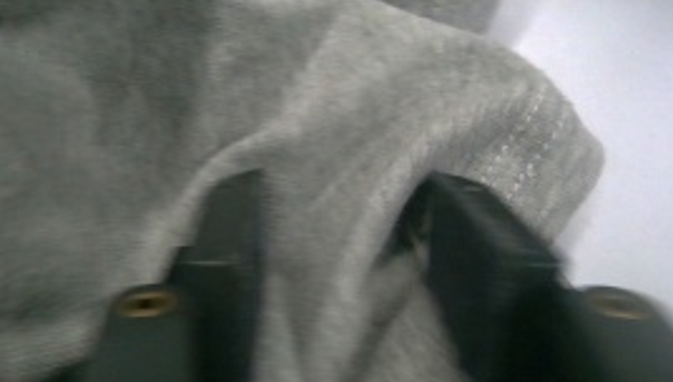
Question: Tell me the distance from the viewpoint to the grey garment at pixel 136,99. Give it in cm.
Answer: Close to 12.2 cm.

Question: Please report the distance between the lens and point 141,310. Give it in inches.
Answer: Point 141,310 sits about 2.7 in away.

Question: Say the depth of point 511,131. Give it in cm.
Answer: Roughly 11.6 cm.

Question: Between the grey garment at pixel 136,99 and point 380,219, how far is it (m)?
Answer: approx 0.064 m

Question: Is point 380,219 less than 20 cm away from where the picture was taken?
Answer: yes

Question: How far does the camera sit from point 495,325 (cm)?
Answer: Looks like 7.7 cm.

